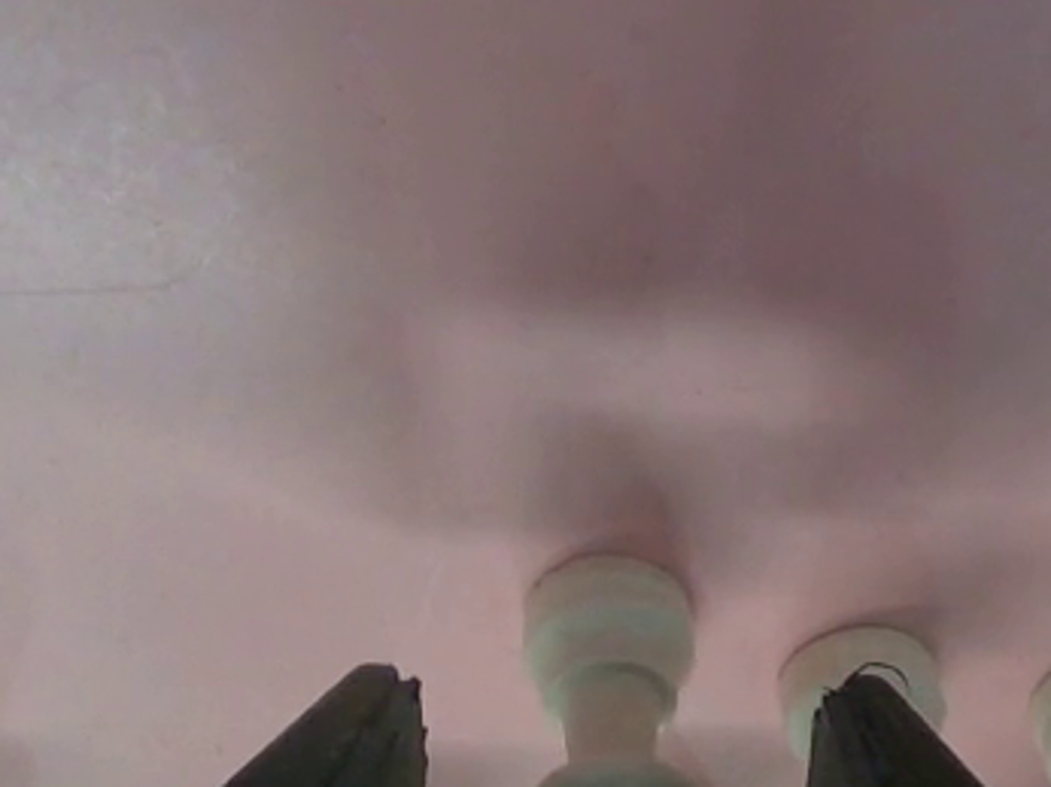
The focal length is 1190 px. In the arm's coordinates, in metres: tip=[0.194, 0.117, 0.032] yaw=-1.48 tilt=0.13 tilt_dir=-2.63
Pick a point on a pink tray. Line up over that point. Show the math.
Pink tray: pixel (335, 110)
Where the gripper would land: (631, 741)
Gap right in the picture ~ -0.021 m
Gap up in the picture ~ 0.046 m
Picture right, in the arm's axes = (cos(yaw), sin(yaw)) = (cos(-1.48), sin(-1.48)) = (0.091, -0.996)
Picture up, in the arm's axes = (-sin(yaw), cos(yaw)) = (0.996, 0.091)
Move = gap right * picture right + gap up * picture up = -0.021 * (0.091, -0.996) + 0.046 * (0.996, 0.091) = (0.044, 0.025) m
New position = tip + move = (0.194, 0.117) + (0.044, 0.025) = (0.238, 0.142) m
Distance to move = sqrt(0.044**2 + 0.025**2) = 0.051 m
Lined up already (within 0.02 m)? 0.051 >= 0.02, so no
